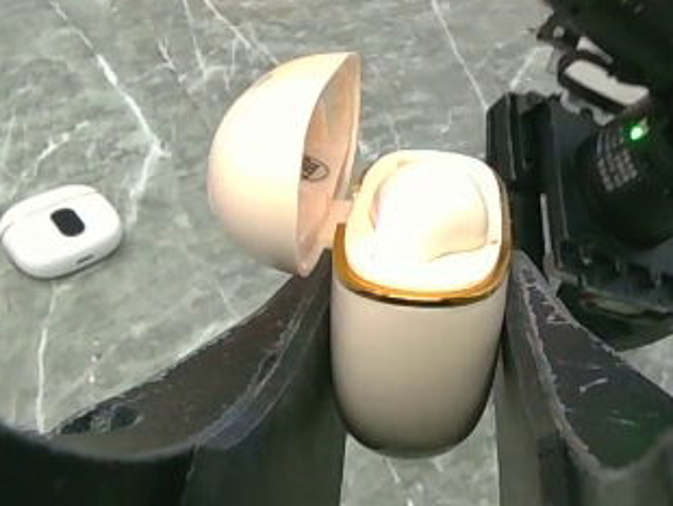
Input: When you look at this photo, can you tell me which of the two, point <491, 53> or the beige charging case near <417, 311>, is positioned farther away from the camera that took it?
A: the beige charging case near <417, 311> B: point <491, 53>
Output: B: point <491, 53>
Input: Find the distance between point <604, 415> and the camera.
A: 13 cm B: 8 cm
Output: B: 8 cm
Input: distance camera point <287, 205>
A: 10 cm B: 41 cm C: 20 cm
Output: A: 10 cm
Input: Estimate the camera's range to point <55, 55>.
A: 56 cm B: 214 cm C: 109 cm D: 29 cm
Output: A: 56 cm
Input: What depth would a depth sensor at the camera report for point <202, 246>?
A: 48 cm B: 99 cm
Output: A: 48 cm
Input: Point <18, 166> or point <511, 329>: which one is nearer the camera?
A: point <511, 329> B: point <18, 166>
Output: A: point <511, 329>
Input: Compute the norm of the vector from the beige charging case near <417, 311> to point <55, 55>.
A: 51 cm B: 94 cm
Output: A: 51 cm
